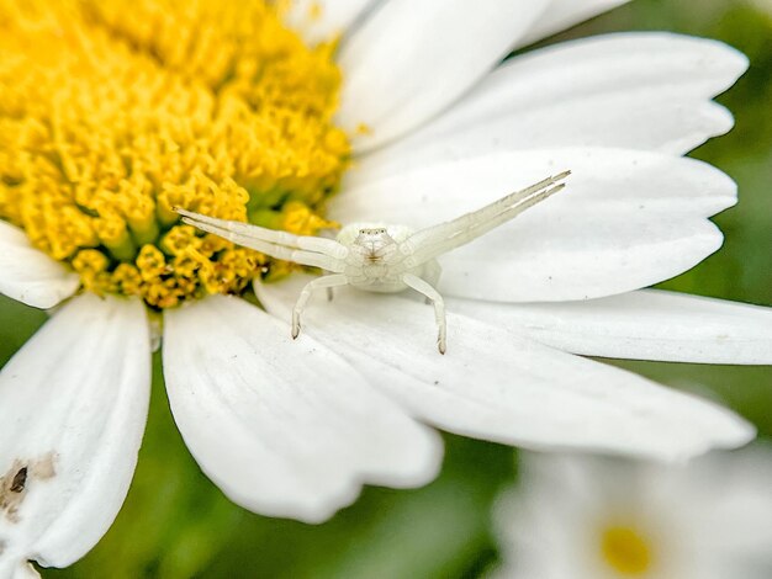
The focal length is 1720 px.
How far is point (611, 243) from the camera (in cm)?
9.3
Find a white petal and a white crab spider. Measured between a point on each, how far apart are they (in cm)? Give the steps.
White petal: pixel (505, 381), depth ≈ 8.4 cm
White crab spider: pixel (377, 249), depth ≈ 8.8 cm
Offset across the image ≈ 0.9 cm
Depth offset = 8.8 - 8.4 = 0.4 cm
Straight-line distance = √(offset across the image² + depth offset²) = √(0.9² + 0.4²) = 1.0 cm
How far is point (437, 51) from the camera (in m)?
0.104
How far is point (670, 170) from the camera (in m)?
0.093
